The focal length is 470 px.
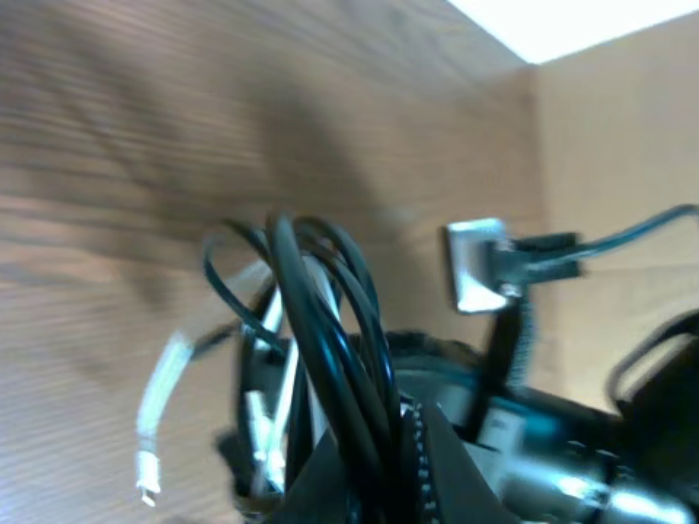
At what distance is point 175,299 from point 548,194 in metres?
0.757

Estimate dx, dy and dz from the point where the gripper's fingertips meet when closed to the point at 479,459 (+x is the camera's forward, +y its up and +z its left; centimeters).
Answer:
(7.1, -3.7, -3.9)

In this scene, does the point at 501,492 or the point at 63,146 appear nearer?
the point at 501,492

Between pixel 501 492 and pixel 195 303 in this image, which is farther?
pixel 195 303

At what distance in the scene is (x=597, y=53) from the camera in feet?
2.620

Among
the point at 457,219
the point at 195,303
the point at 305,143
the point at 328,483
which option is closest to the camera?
the point at 328,483

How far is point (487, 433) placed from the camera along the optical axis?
17.0cm

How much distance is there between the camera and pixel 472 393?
17.5 centimetres

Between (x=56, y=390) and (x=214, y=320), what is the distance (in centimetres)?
10.1

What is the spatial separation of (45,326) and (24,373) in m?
0.025

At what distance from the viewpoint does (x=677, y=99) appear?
0.721 m

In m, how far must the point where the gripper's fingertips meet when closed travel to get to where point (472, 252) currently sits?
0.114

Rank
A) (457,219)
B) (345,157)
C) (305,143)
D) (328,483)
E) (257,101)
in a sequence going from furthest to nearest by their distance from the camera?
(457,219)
(345,157)
(305,143)
(257,101)
(328,483)

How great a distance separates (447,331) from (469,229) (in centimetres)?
39.8

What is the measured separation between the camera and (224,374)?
343 mm

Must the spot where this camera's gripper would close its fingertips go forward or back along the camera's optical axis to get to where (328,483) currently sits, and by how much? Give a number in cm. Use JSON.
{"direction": "back", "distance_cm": 3.2}

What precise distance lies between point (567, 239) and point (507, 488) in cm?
10.5

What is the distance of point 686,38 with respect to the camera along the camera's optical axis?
0.708m

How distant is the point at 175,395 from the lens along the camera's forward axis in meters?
0.315

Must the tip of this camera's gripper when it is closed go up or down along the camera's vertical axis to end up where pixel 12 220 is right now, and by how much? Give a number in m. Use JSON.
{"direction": "up", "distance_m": 0.055}

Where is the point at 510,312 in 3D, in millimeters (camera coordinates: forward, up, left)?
(196, -21, -69)

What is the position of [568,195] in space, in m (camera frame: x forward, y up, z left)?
(0.849, 0.124, -0.410)

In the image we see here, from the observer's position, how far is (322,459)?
0.070 metres

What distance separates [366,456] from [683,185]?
2.830 ft

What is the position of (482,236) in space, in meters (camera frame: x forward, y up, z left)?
(0.194, 0.011, -0.056)

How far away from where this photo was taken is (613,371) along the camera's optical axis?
2.690 feet

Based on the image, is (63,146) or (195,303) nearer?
(63,146)
